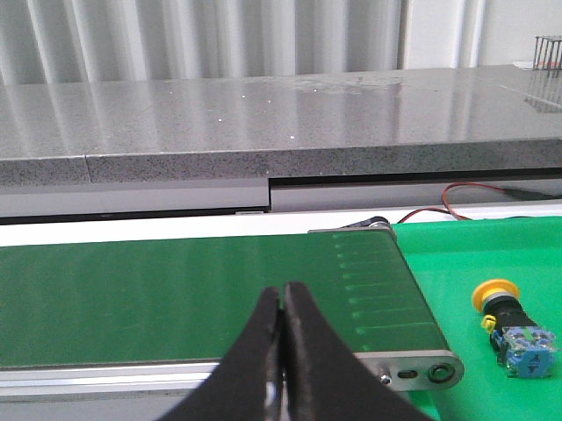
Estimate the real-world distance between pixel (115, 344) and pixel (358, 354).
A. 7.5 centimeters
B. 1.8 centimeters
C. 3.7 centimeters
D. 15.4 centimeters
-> D
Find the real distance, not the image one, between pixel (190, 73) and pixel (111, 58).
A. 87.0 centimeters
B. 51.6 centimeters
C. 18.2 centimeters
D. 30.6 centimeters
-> C
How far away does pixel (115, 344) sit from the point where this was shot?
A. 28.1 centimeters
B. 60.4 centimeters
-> A
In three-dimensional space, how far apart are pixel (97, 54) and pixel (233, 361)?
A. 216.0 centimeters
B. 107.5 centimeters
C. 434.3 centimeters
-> B
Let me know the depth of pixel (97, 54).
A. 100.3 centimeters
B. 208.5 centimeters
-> A
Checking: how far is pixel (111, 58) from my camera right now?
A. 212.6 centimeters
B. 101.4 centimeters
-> B
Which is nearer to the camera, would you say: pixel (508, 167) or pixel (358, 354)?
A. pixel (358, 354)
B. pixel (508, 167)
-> A
